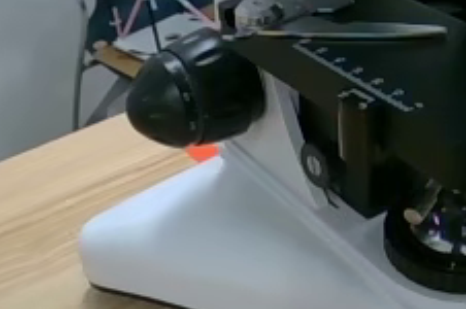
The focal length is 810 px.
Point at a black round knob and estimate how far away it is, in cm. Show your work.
Location: (198, 93)
Edges: (163, 49), (223, 139)
Apparent size = √((223 − 163)² + (139 − 49)²) = 108 px
Real size ≈ 5.0 cm
Depth = focal length × real size / apparent size = 810 × 5.0 / 108 = 37.5 cm
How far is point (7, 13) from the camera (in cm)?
149.9
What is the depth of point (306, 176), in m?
0.38
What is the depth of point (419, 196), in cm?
35.1
